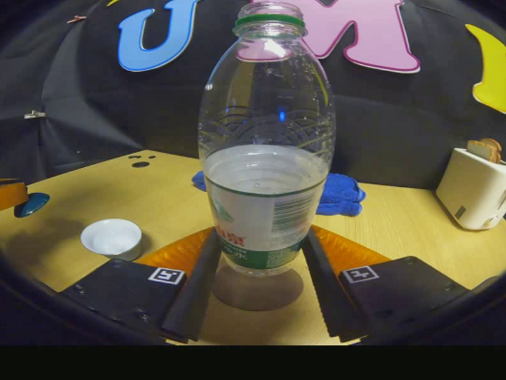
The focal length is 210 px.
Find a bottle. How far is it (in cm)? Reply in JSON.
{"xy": [267, 124], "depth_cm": 8.1}
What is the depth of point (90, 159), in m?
0.655
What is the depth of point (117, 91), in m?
0.571
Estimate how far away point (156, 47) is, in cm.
53.2
